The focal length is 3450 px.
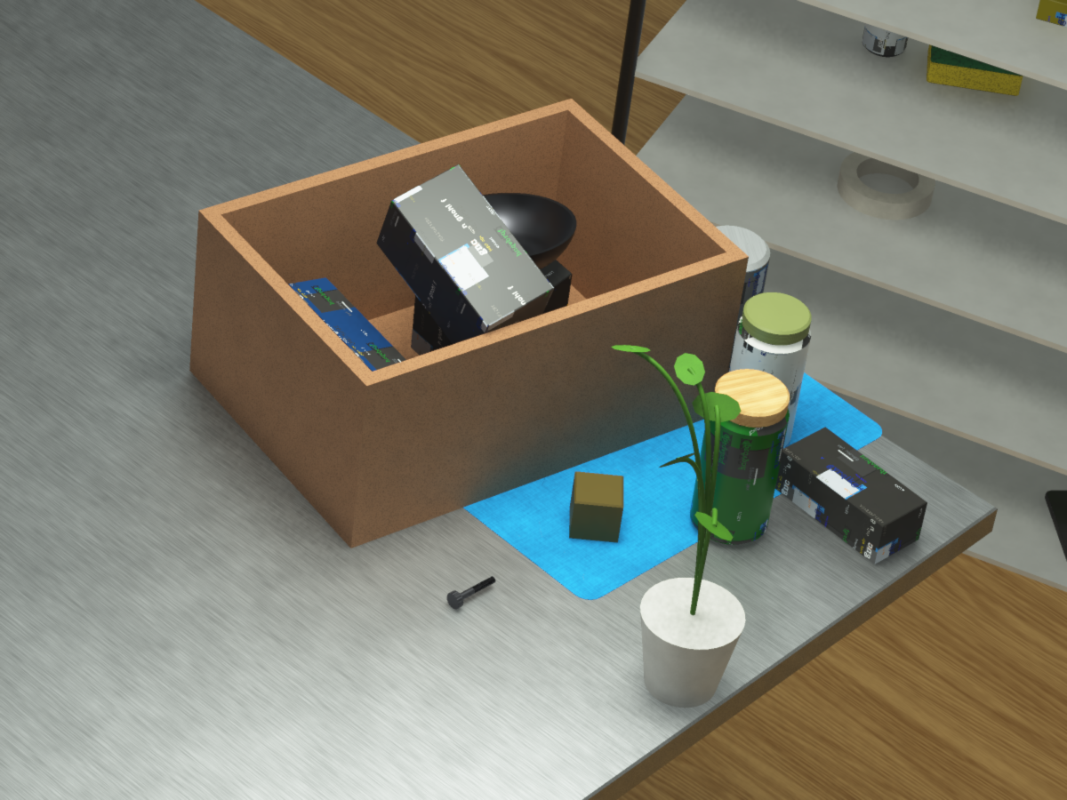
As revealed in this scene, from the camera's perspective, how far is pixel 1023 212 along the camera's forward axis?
13.660ft

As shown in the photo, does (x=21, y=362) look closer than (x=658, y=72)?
Yes

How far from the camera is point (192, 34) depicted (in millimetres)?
3373

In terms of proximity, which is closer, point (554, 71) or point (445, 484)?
point (445, 484)

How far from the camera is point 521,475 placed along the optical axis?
2.883 meters

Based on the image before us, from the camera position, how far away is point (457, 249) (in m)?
2.787

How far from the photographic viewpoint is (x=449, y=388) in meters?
2.763

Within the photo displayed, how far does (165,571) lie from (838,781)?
51.14 inches

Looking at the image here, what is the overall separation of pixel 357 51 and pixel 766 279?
89.3cm

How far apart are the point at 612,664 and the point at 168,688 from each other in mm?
352

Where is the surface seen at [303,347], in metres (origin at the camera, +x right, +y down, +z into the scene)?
(-0.185, -0.043, 2.773)

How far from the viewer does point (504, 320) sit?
2.777m

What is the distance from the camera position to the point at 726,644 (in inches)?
104.60

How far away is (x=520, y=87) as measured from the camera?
4.880m

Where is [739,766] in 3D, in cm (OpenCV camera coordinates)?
(23.0, 41.0, 386.1)

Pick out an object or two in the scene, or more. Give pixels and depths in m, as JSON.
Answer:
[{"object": "cube", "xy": [596, 507], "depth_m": 2.823}]

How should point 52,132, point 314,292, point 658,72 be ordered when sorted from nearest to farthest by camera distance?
point 314,292 < point 52,132 < point 658,72

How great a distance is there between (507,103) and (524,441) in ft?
6.680
